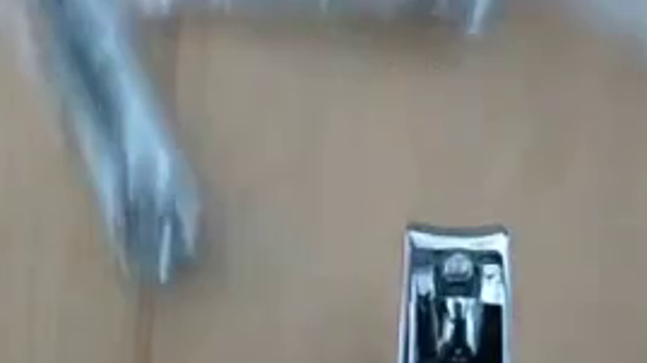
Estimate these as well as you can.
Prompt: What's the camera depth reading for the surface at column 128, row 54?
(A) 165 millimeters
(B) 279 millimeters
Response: (A) 165 millimeters

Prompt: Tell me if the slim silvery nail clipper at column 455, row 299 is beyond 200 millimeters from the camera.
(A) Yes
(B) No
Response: (B) No

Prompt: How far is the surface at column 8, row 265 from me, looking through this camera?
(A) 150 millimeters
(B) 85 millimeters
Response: (A) 150 millimeters

